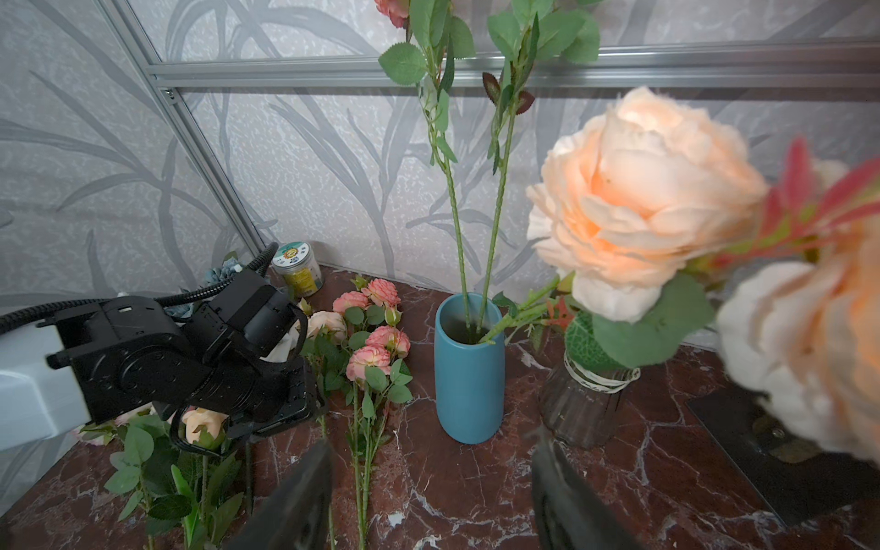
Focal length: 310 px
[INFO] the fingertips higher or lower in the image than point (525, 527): higher
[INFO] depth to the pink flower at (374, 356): 0.490 meters
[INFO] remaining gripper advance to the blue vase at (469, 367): 0.187 meters
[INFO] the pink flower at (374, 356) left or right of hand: left
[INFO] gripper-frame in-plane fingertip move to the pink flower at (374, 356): 0.091 meters to the left / 0.235 meters down
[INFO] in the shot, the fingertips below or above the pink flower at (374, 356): below
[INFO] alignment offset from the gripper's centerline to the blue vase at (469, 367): 0.039 meters to the right / 0.135 meters down
